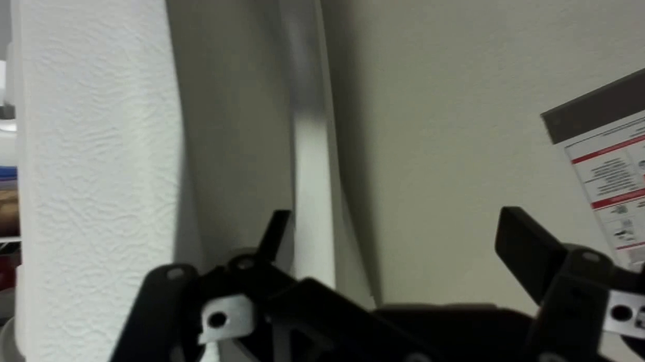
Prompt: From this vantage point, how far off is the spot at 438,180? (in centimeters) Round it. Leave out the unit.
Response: 75

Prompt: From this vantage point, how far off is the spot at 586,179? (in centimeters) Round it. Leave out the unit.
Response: 62

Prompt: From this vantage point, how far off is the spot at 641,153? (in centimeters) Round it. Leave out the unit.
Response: 58

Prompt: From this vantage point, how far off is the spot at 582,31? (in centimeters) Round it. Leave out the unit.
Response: 64

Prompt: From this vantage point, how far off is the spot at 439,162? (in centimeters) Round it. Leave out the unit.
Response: 75

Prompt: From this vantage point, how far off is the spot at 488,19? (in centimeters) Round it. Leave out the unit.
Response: 72

